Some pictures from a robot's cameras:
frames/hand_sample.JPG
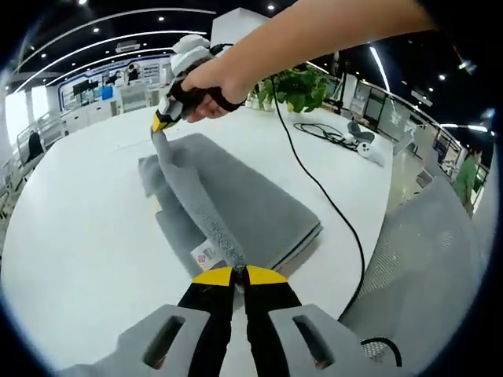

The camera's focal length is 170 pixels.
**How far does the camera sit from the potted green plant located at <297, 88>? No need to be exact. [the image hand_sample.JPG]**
61 cm.

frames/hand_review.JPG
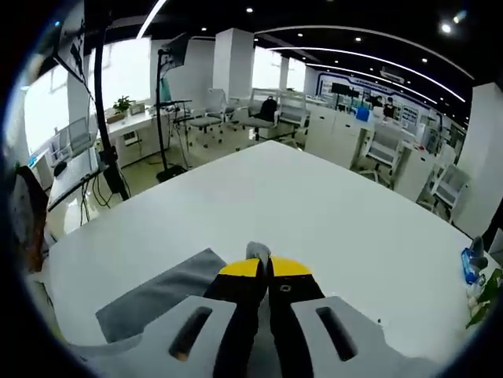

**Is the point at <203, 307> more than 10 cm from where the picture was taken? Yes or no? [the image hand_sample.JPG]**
No.

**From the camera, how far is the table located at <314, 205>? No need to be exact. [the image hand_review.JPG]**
47 cm.

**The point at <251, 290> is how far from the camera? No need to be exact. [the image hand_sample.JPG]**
8 cm.

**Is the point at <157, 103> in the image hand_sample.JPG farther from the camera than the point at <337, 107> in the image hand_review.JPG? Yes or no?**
No.

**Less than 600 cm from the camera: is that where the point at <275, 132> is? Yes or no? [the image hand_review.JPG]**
Yes.

